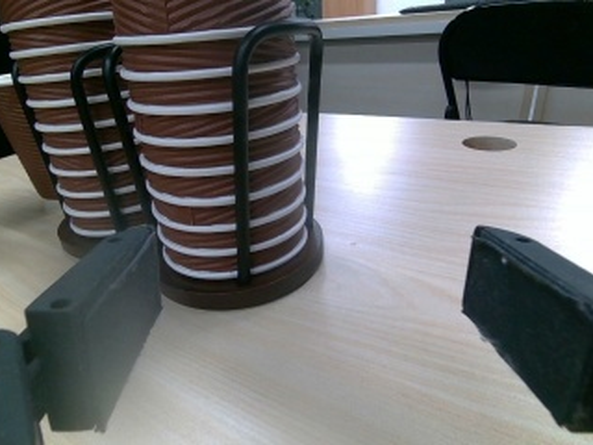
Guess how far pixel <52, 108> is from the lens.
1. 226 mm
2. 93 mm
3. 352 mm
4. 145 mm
1
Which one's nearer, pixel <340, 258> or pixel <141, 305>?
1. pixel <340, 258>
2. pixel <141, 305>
2
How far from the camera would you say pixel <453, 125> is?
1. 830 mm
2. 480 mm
2
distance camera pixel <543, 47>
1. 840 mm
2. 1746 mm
1
